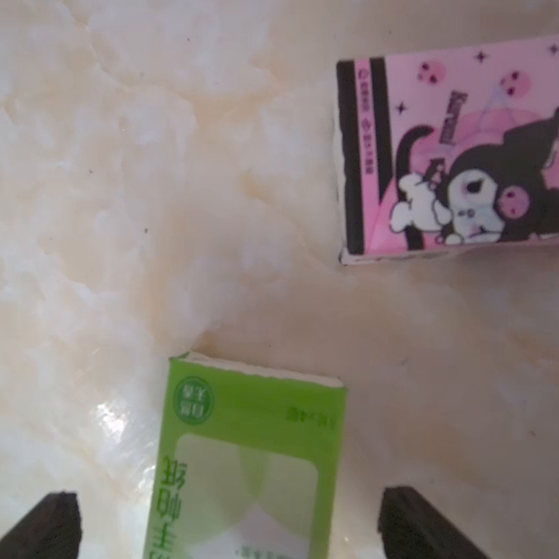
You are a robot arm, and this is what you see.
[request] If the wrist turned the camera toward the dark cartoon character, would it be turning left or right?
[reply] Right.
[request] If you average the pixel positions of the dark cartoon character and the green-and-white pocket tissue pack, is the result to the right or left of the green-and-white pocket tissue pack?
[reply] Right.
